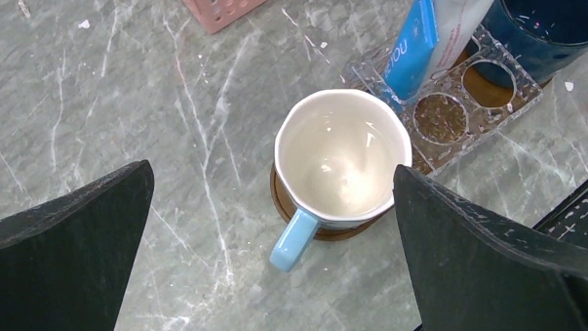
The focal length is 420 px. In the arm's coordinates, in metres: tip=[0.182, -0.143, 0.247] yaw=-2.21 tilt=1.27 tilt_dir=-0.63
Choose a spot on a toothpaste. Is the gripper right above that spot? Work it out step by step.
Toothpaste: at (411, 53)
Where the gripper would land: (287, 243)
Gap right in the picture ≈ 0.081 m
Gap up in the picture ≈ 0.101 m
Picture right, in the arm's axes = (cos(yaw), sin(yaw)) = (cos(-2.21), sin(-2.21)) = (-0.597, -0.803)
Picture up, in the arm's axes = (-sin(yaw), cos(yaw)) = (0.803, -0.597)
Move = gap right × picture right + gap up × picture up = 0.081 × (-0.597, -0.803) + 0.101 × (0.803, -0.597) = (0.033, -0.125) m
New position = tip + move = (0.182, -0.143) + (0.033, -0.125) = (0.215, -0.268) m
Length of the move = √(0.033² + (-0.125)²) = 0.129 m
Lined up (within 0.02 m)? 0.129 ≥ 0.02, so no
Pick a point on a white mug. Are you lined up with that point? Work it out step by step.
White mug: at (342, 140)
Where the gripper would land: (287, 243)
Gap right in the picture ≈ 0.042 m
Gap up in the picture ≈ 0.065 m
Picture right, in the arm's axes = (cos(yaw), sin(yaw)) = (cos(-2.21), sin(-2.21)) = (-0.597, -0.803)
Picture up, in the arm's axes = (-sin(yaw), cos(yaw)) = (0.803, -0.597)
Move = gap right × picture right + gap up × picture up = 0.042 × (-0.597, -0.803) + 0.065 × (0.803, -0.597) = (0.027, -0.073) m
New position = tip + move = (0.182, -0.143) + (0.027, -0.073) = (0.209, -0.216) m
Length of the move = √(0.027² + (-0.073)²) = 0.078 m
Lined up (within 0.02 m)? 0.078 ≥ 0.02, so no
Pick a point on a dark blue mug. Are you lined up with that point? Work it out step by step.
Dark blue mug: at (561, 4)
Where the gripper would land: (287, 243)
Gap right in the picture ≈ 0.234 m
Gap up in the picture ≈ 0.190 m
Picture right, in the arm's axes = (cos(yaw), sin(yaw)) = (cos(-2.21), sin(-2.21)) = (-0.597, -0.803)
Picture up, in the arm's axes = (-sin(yaw), cos(yaw)) = (0.803, -0.597)
Move = gap right × picture right + gap up × picture up = 0.234 × (-0.597, -0.803) + 0.190 × (0.803, -0.597) = (0.013, -0.301) m
New position = tip + move = (0.182, -0.143) + (0.013, -0.301) = (0.195, -0.444) m
Length of the move = √(0.013² + (-0.301)²) = 0.301 m
Lined up (within 0.02 m)? 0.301 ≥ 0.02, so no
